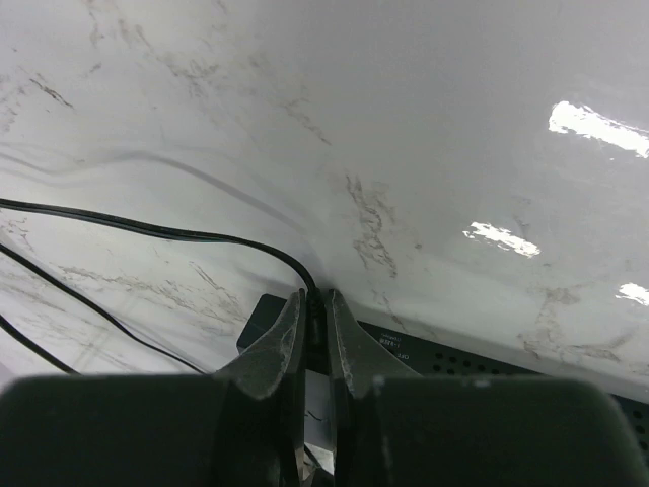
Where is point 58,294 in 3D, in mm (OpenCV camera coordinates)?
(-176, 33, 262)

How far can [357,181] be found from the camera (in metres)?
0.105

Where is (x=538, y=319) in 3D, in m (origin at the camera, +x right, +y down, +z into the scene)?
(0.066, 0.023, 0.119)

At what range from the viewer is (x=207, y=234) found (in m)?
0.147

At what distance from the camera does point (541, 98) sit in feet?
0.246

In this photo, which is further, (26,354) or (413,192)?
(26,354)

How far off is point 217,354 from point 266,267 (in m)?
0.113

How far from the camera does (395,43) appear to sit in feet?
0.252

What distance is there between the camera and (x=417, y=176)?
97 millimetres

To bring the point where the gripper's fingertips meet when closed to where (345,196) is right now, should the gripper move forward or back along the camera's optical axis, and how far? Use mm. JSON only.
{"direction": "back", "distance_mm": 38}

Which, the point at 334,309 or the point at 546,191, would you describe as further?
the point at 334,309

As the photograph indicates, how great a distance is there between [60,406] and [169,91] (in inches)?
3.63

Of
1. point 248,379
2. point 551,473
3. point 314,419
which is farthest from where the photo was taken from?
point 314,419

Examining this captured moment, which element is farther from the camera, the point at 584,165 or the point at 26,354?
the point at 26,354

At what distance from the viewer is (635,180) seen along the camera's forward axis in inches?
3.15

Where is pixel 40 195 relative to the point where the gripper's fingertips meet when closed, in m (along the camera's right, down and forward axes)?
(-0.121, -0.042, 0.021)

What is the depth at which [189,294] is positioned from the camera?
0.628 feet

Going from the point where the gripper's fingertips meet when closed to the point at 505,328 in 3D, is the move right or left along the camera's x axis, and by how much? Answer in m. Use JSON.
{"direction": "right", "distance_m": 0.061}

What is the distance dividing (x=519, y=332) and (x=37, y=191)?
19.8cm

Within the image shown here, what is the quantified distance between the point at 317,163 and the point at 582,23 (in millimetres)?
62

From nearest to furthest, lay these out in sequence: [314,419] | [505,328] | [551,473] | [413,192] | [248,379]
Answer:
[551,473] → [248,379] → [413,192] → [505,328] → [314,419]

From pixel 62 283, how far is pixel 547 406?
0.277 meters

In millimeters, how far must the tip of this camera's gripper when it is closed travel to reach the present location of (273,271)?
20

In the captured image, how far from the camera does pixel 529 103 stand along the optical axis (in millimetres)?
76

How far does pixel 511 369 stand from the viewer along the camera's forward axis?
0.140 m

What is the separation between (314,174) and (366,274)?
0.041 m

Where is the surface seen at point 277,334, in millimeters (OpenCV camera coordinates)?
(-11, 23, 100)
